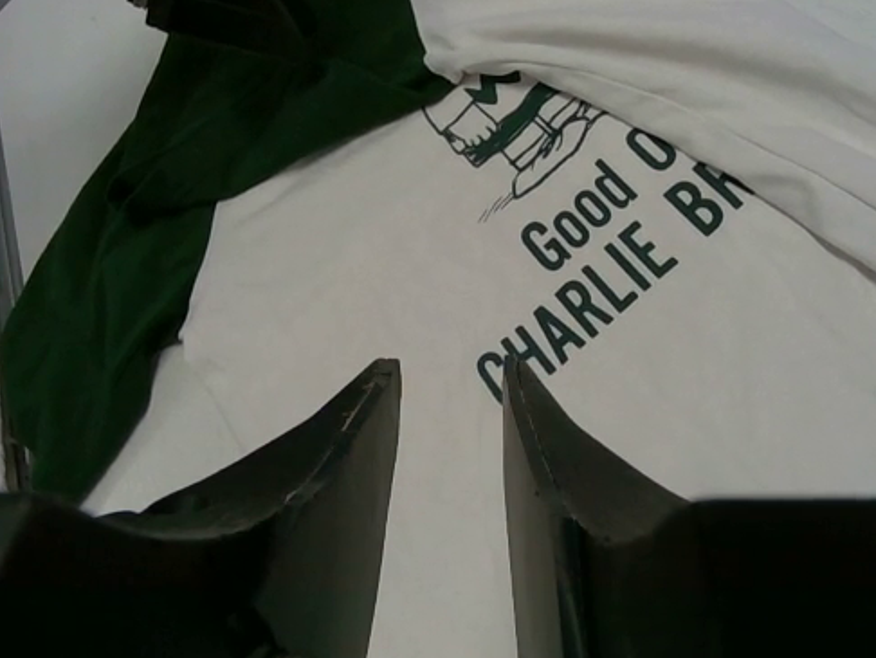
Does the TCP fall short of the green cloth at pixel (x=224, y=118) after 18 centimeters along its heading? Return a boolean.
True

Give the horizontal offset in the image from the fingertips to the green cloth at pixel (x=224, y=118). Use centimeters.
Left by 17.1 centimeters

